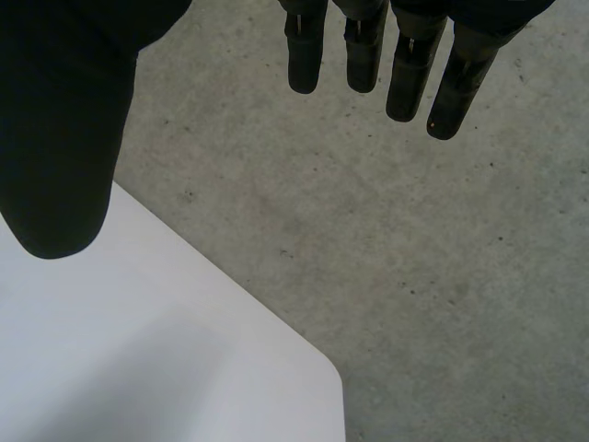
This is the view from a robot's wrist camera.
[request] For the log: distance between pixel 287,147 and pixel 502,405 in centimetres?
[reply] 64.3
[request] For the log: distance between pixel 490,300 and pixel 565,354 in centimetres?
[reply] 17.1
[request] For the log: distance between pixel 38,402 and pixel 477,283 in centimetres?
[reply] 64.8
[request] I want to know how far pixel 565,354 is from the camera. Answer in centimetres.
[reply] 65.6
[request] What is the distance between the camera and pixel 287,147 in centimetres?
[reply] 63.5
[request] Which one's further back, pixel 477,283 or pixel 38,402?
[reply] pixel 477,283
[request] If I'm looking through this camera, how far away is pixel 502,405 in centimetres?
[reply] 69.5
